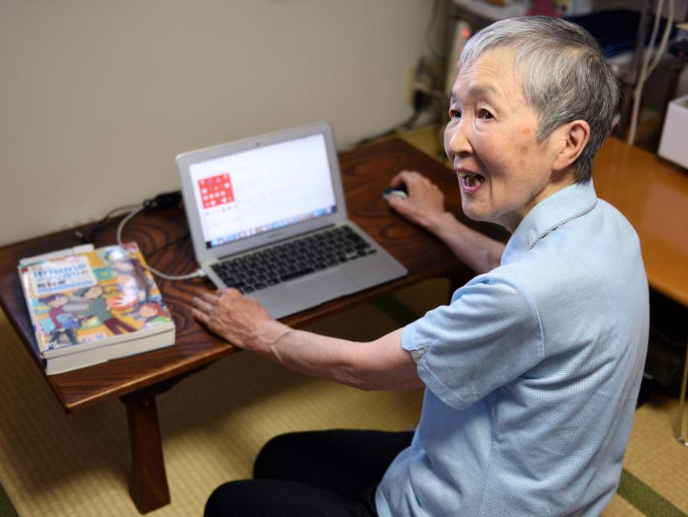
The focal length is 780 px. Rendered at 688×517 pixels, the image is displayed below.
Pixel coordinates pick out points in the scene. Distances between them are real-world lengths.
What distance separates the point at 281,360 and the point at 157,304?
29cm

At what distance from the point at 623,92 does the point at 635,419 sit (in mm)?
1188

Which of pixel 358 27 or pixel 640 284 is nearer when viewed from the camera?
pixel 640 284

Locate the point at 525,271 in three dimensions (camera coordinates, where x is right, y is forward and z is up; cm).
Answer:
(24, 102, -2)

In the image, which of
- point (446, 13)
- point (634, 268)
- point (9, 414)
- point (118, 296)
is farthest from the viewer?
point (446, 13)

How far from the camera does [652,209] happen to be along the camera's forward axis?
6.34 feet

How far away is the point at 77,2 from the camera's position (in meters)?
2.27

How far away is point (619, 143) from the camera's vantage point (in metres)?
2.24

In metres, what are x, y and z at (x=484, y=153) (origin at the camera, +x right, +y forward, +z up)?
(0.20, 1.10, 0.15)

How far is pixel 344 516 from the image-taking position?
1341 mm

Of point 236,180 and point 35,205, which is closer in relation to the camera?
point 236,180

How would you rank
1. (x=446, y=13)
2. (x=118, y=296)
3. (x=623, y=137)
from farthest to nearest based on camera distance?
(x=446, y=13) > (x=623, y=137) > (x=118, y=296)

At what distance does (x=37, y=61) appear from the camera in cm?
229

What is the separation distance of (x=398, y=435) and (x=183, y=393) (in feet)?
2.47

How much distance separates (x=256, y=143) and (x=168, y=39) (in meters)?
0.97

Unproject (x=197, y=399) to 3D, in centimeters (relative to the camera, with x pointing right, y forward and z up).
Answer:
(-39, 208, -38)

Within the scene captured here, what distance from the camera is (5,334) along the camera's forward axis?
7.38 ft

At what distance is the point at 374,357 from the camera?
4.07ft

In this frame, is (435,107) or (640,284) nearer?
(640,284)

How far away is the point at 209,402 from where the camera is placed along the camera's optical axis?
2074 millimetres

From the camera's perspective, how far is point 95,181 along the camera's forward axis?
2580 mm

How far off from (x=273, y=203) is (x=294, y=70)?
1.20 meters

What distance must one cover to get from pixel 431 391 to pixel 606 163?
1.20 meters
